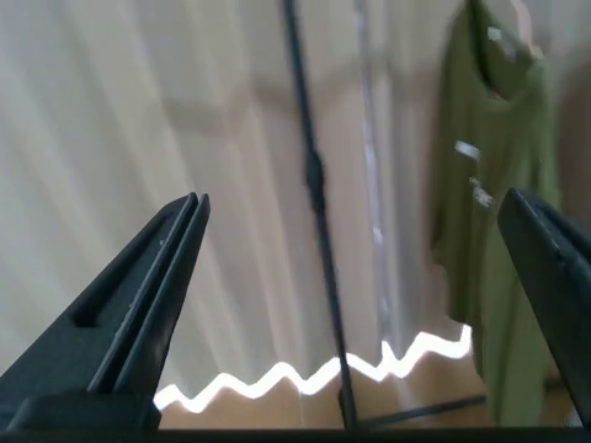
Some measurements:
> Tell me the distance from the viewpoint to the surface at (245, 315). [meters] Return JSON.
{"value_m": 1.041}
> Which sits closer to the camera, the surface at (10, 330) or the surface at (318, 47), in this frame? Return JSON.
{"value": "surface at (318, 47)"}
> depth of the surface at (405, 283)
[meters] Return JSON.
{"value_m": 1.007}
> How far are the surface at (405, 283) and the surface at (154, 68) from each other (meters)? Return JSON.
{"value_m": 0.740}
